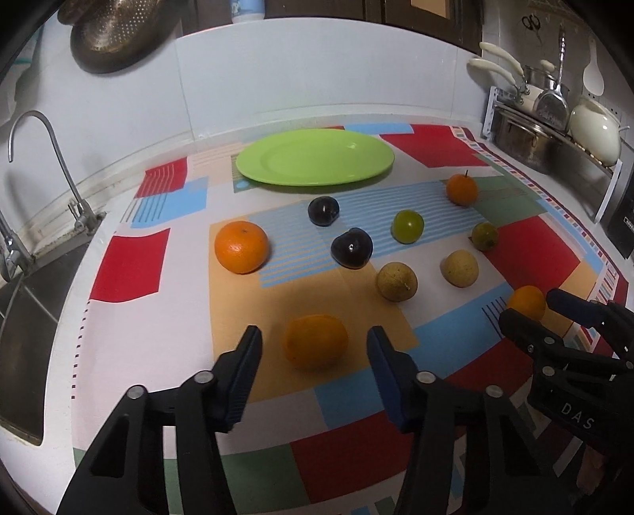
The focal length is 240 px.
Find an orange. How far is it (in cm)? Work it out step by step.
Location: (241, 245)
Edge pixels: (214, 247), (269, 247)
Size in pixels = 269 - 214 = 55 px
Physical size ≈ 4.1 cm
Distance = focal length · physical size / size in pixels = 240 · 4.1 / 55 = 17.9 cm
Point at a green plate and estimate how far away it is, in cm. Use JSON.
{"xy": [304, 156], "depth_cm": 32.9}
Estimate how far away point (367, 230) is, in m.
0.216
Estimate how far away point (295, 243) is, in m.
0.208
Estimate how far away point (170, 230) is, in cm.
23.6
